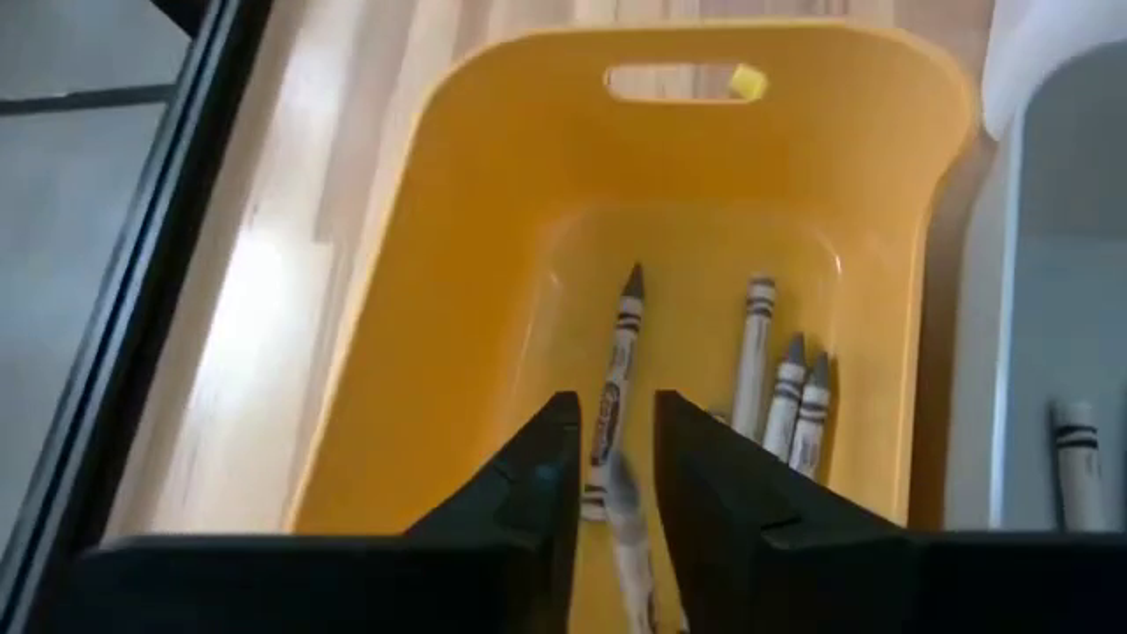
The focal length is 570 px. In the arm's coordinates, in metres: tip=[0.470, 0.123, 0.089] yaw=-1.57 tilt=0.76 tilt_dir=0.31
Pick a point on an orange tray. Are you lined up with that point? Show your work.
Orange tray: pixel (441, 317)
Spot straight below the gripper: (676, 471)
Error right in the image: about -0.065 m
Error up in the image: about 0.045 m
Image right, in the arm's axes = (cos(yaw), sin(yaw)) = (cos(-1.57), sin(-1.57)) = (0.001, -1.000)
Image up, in the arm's axes = (-sin(yaw), cos(yaw)) = (1.000, 0.001)
Move = error right * image right + error up * image up = -0.065 * (0.001, -1.000) + 0.045 * (1.000, 0.001) = (0.045, 0.065) m
Target = tip + move = (0.470, 0.123) + (0.045, 0.065) = (0.515, 0.188) m
Length of the move = sqrt(0.045^2 + 0.065^2) = 0.079 m
Lined up (within 0.02 m)? 0.079 >= 0.02, so no
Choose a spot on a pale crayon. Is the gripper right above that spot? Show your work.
Pale crayon: pixel (618, 360)
Spot straight below the gripper: (676, 471)
Error right in the image: about -0.017 m
Error up in the image: about 0.039 m
Image right, in the arm's axes = (cos(yaw), sin(yaw)) = (cos(-1.57), sin(-1.57)) = (0.001, -1.000)
Image up, in the arm's axes = (-sin(yaw), cos(yaw)) = (1.000, 0.001)
Move = error right * image right + error up * image up = -0.017 * (0.001, -1.000) + 0.039 * (1.000, 0.001) = (0.039, 0.017) m
Target = tip + move = (0.470, 0.123) + (0.039, 0.017) = (0.509, 0.140) m
Length of the move = sqrt(0.039^2 + 0.017^2) = 0.043 m
Lined up (within 0.02 m)? 0.043 >= 0.02, so no
